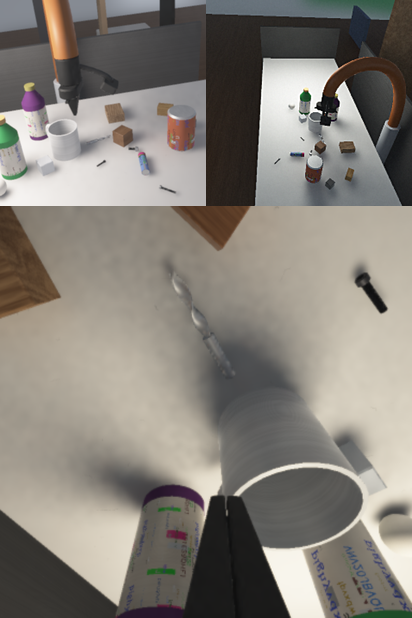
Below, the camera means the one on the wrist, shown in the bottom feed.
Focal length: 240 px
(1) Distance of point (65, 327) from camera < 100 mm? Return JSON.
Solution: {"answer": false}
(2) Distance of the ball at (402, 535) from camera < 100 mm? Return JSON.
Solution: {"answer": false}
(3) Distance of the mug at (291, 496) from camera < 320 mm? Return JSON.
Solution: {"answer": true}
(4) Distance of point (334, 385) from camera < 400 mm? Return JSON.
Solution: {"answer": true}
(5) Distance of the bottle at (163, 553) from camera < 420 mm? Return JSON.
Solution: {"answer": true}
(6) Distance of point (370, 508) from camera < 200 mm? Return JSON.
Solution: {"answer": false}
